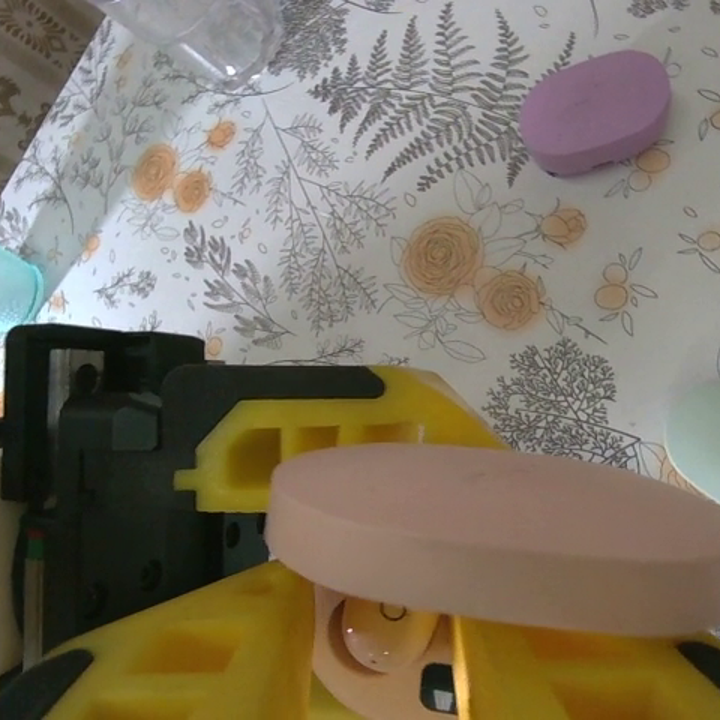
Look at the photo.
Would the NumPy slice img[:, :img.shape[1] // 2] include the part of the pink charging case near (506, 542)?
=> no
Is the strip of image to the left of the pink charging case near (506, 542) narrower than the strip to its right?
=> no
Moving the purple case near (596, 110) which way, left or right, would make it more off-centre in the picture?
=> right
